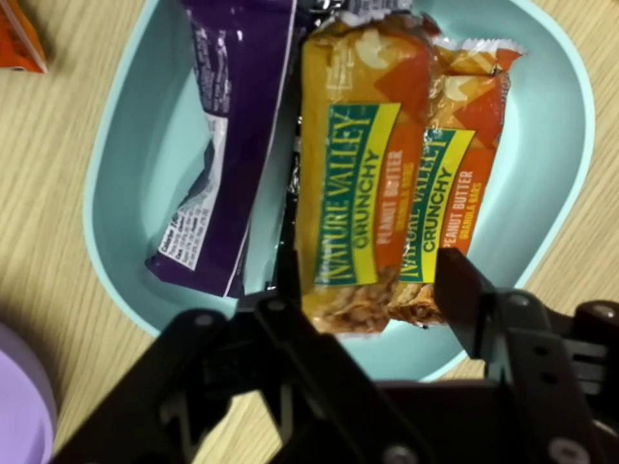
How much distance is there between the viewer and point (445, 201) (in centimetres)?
19.4

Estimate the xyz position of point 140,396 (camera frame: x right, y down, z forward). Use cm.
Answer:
(-3.3, 3.2, 9.1)

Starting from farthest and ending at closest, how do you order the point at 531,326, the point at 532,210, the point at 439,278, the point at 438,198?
the point at 532,210 → the point at 438,198 → the point at 439,278 → the point at 531,326

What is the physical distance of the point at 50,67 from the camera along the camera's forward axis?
19.5 cm

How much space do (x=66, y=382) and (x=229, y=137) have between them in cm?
17.0

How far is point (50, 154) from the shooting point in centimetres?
20.7

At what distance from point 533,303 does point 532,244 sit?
0.092 meters

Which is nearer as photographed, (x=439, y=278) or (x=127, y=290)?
(x=439, y=278)

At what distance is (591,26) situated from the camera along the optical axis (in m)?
0.208

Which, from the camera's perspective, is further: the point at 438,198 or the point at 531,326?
the point at 438,198

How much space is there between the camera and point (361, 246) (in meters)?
0.170

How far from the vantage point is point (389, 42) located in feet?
0.471

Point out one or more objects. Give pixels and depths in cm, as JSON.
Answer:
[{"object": "granola bar", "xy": [360, 180], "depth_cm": 16.0}, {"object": "blue tray", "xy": [549, 155], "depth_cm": 21.3}]

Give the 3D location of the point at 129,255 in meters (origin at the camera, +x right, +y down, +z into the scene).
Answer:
(-0.080, 0.010, 0.204)

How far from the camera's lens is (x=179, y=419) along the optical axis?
9.4 centimetres

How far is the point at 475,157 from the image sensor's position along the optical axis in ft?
0.620

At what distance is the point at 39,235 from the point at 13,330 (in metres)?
0.056

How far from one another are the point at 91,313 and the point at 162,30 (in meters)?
0.143
